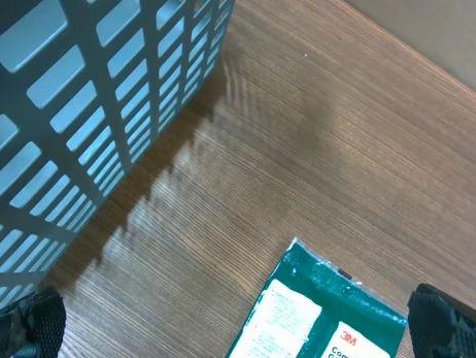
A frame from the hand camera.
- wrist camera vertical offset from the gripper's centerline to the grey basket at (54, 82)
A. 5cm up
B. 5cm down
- A
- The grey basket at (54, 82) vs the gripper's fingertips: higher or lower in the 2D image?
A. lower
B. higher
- B
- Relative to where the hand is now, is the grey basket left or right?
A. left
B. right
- A
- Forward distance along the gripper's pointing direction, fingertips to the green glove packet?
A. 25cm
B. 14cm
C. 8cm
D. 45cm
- B
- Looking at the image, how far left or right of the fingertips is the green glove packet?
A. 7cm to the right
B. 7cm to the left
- A
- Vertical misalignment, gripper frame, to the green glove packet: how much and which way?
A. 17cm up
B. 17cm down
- B
